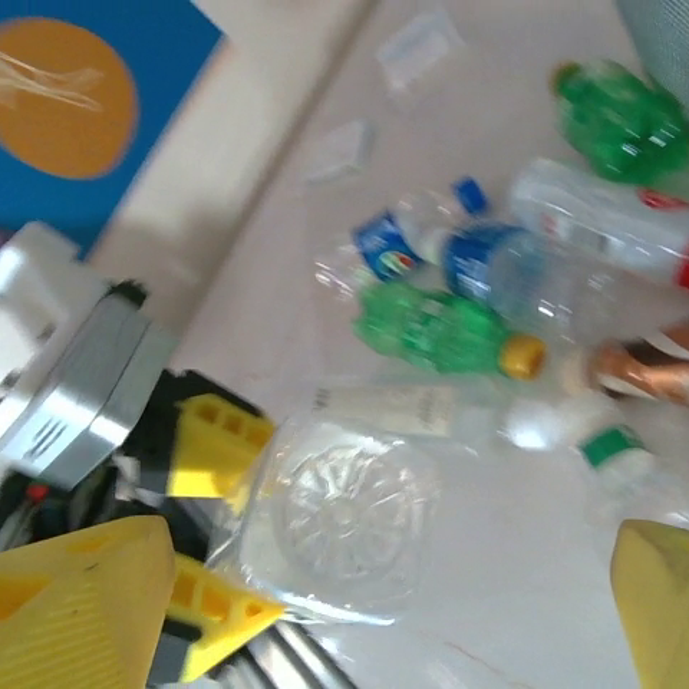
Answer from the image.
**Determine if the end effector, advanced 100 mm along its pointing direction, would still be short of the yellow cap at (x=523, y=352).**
yes

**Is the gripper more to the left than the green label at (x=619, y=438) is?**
yes

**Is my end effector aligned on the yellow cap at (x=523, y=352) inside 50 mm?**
no

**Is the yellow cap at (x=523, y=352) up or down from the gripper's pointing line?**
In gripper coordinates, the vertical direction toward the yellow cap at (x=523, y=352) is down.

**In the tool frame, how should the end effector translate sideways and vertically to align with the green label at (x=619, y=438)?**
The gripper should go 124 mm to the right and 111 mm down.

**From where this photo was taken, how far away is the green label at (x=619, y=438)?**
The depth is 305 mm.

